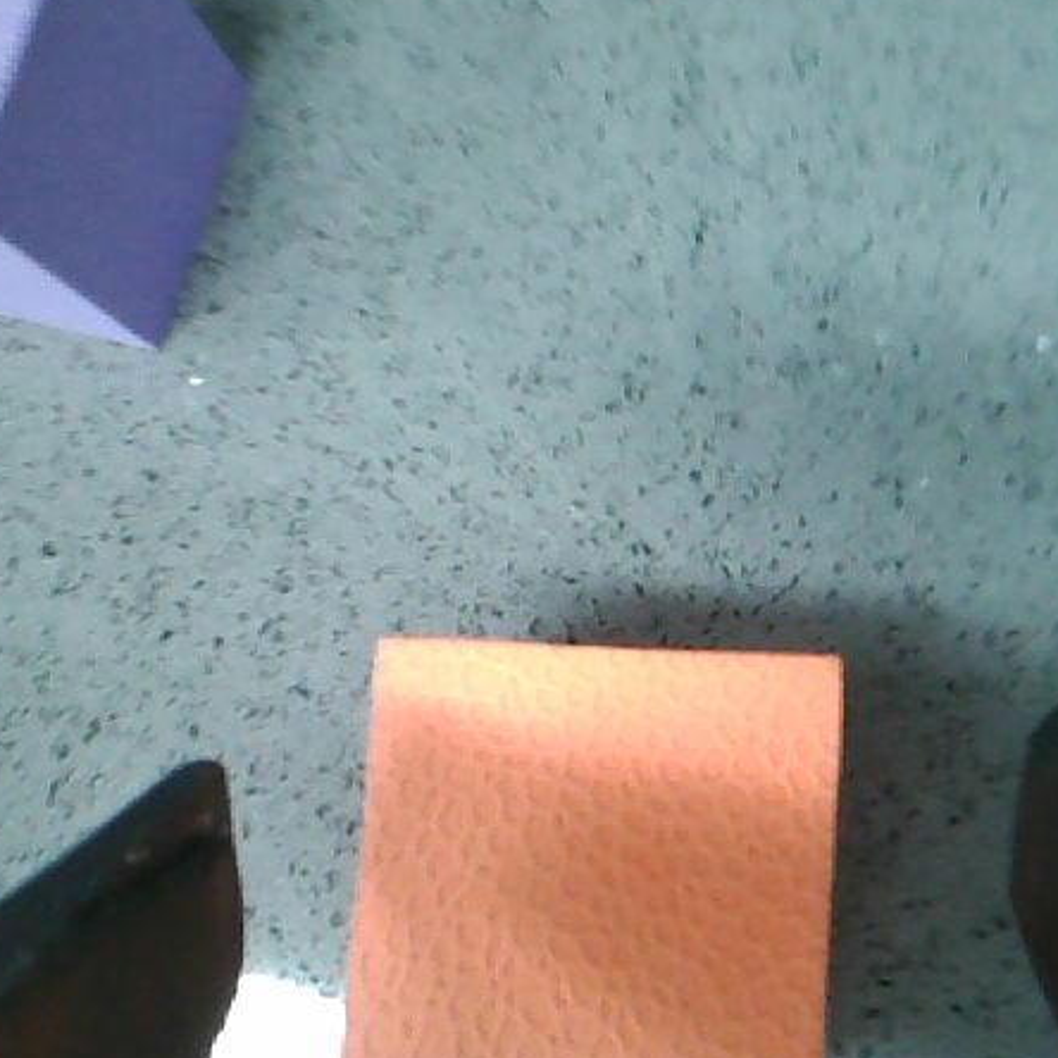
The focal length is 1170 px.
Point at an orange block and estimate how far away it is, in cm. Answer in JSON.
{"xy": [594, 925], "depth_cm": 14.0}
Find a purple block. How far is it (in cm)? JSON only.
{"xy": [48, 110], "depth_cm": 18.6}
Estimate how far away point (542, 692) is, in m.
0.147
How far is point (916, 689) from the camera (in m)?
0.200
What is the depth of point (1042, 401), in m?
0.208
